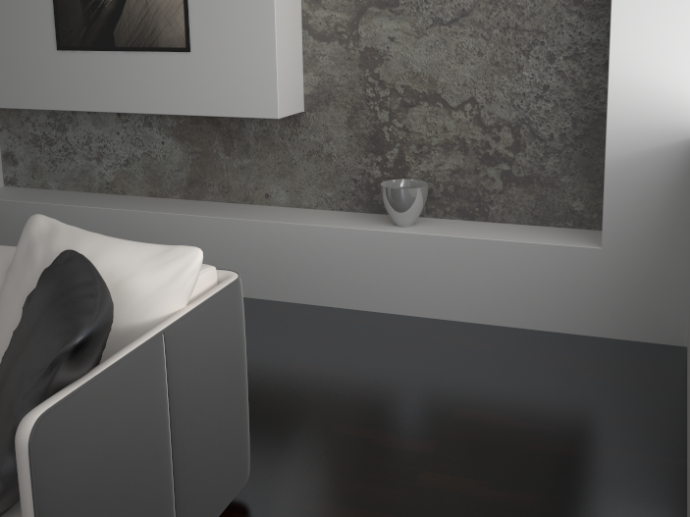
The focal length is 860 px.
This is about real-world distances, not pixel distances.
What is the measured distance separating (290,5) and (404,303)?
1457 millimetres

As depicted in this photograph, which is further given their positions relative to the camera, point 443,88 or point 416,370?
point 443,88

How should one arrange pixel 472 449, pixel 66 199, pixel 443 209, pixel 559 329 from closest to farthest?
1. pixel 472 449
2. pixel 559 329
3. pixel 443 209
4. pixel 66 199

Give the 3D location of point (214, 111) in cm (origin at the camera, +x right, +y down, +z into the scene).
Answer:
(-61, -68, 400)

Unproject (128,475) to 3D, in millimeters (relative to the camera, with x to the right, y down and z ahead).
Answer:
(-461, 459, 1932)

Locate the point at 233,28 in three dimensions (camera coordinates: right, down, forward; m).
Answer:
(-0.51, -1.04, 3.85)

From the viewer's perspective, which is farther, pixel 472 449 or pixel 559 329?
pixel 559 329

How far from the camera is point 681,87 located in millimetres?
3224

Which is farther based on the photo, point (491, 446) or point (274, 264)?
point (274, 264)

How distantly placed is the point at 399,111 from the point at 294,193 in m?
0.70

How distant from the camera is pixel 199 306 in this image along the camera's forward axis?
2181 mm

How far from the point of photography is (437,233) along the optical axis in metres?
3.78

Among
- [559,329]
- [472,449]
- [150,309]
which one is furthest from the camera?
[559,329]

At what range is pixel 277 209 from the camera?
4281 mm

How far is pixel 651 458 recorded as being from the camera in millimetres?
2700

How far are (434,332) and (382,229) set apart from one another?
1.70 ft

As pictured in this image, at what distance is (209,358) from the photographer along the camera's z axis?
2242mm

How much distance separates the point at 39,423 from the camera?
1.65 metres

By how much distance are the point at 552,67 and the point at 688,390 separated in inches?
58.3

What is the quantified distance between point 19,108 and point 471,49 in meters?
2.31

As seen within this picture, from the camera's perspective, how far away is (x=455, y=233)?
3778 mm

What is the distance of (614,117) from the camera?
3.35 m

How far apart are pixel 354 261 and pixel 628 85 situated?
4.69 feet
